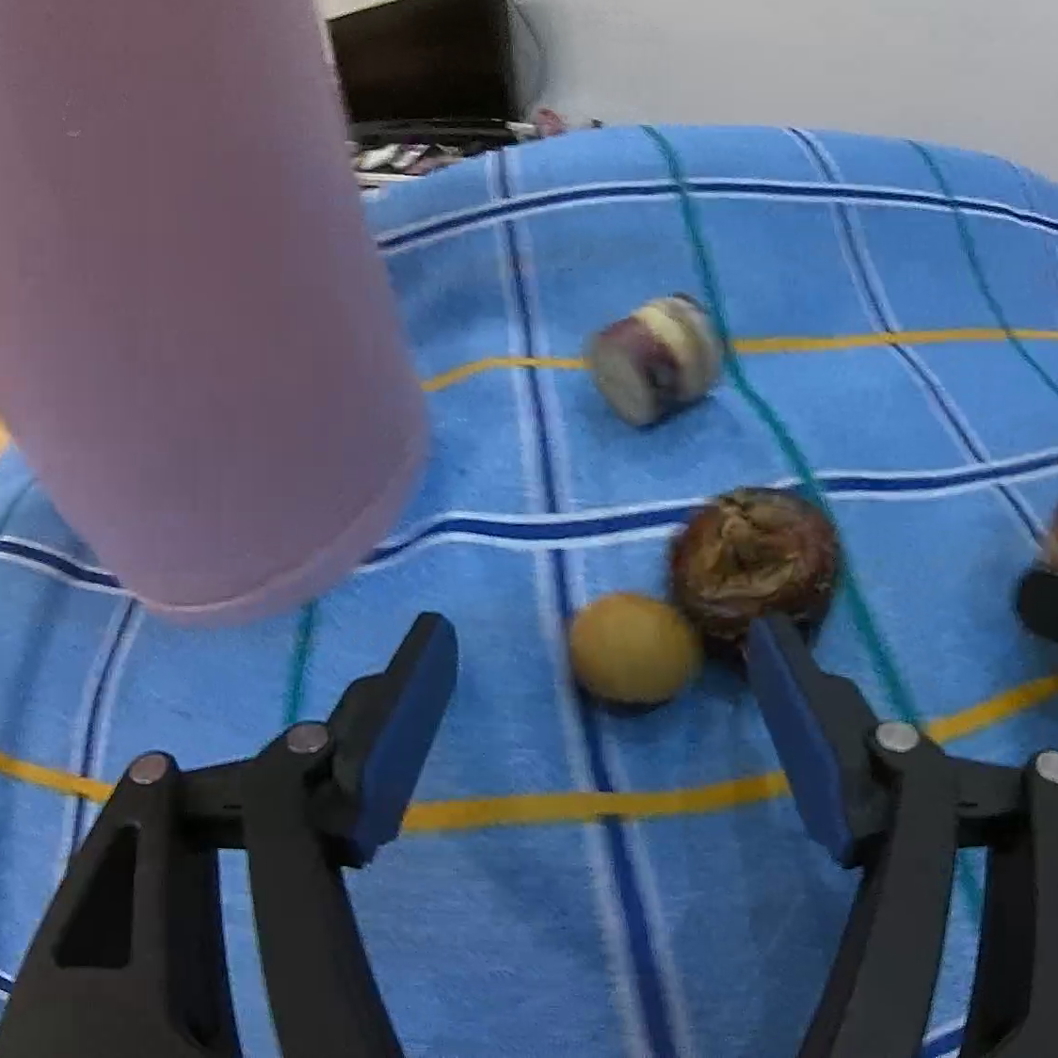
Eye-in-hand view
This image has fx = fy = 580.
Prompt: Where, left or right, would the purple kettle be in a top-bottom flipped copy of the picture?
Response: left

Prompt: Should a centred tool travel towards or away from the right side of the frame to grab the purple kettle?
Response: away from

